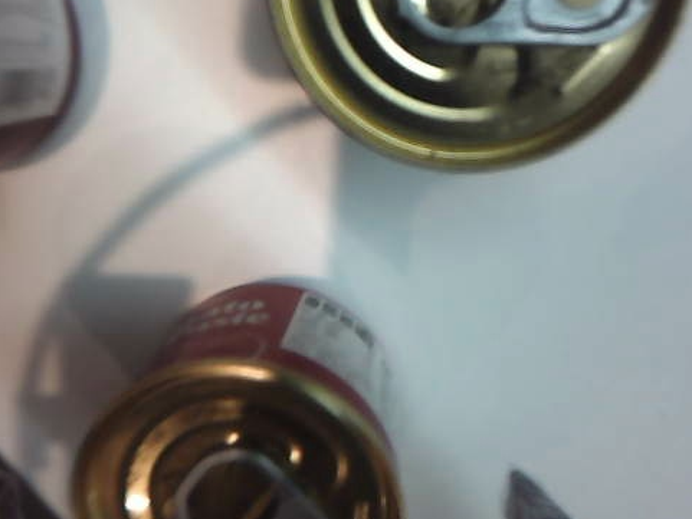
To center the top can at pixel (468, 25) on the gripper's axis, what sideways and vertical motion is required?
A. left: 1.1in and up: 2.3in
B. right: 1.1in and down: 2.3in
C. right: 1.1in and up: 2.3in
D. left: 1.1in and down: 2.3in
C
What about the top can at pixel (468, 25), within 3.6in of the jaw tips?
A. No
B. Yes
B
